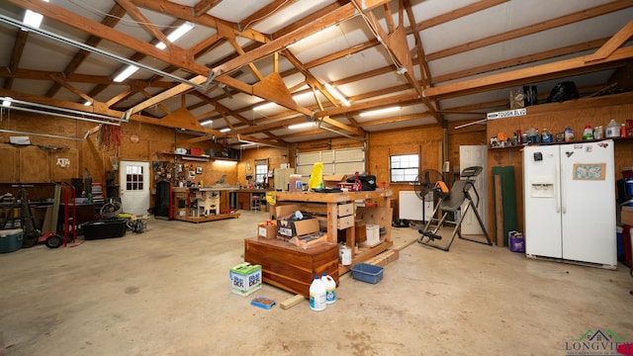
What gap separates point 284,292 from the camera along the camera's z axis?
8.27 ft

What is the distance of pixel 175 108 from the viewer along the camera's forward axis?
28.2 feet

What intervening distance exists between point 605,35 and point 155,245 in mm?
8590

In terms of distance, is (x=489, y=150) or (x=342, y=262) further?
(x=489, y=150)

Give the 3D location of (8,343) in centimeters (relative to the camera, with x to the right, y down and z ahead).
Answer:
(-219, 118, 171)

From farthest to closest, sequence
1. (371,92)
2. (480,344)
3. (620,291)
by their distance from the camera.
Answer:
1. (371,92)
2. (620,291)
3. (480,344)

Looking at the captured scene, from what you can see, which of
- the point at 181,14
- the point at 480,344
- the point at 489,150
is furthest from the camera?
the point at 489,150

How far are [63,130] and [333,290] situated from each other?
10151mm

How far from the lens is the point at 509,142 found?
14.3ft

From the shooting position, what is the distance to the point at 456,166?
287 inches

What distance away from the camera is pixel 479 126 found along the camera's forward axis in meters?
6.98

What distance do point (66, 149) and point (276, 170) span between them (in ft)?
22.5

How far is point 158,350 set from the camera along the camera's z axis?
162 cm

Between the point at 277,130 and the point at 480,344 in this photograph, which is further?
the point at 277,130

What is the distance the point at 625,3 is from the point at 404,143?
5266 millimetres

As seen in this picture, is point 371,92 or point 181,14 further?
point 371,92

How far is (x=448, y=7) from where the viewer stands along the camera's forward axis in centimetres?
382

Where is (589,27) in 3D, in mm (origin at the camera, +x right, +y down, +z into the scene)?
(4333, -2390, 3820)

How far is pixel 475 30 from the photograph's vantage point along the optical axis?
13.8 ft

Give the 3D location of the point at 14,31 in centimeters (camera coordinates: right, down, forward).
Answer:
(-489, -238, 390)

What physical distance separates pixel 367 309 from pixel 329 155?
8076mm

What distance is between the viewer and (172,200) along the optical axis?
7980 mm

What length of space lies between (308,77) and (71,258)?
227 inches
